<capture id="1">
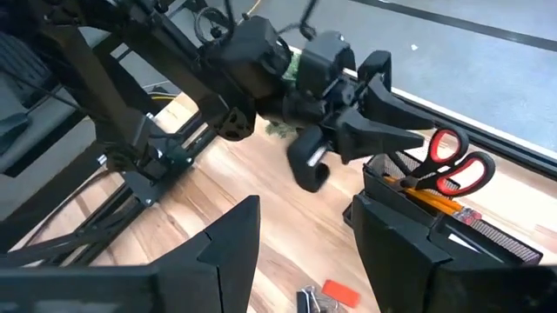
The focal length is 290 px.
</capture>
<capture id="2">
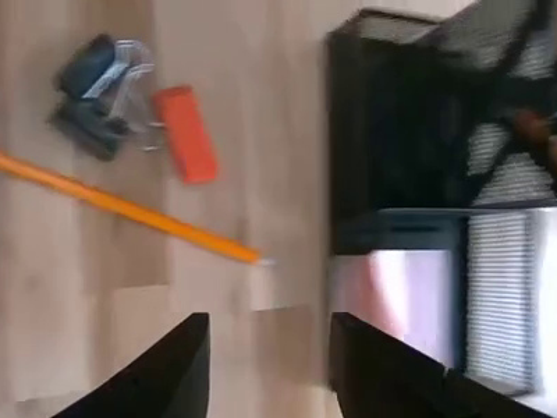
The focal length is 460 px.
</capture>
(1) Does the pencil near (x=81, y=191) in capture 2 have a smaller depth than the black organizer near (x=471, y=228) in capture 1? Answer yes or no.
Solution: yes
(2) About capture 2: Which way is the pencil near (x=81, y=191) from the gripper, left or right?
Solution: left
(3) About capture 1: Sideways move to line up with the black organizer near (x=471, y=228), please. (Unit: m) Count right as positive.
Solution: +0.244
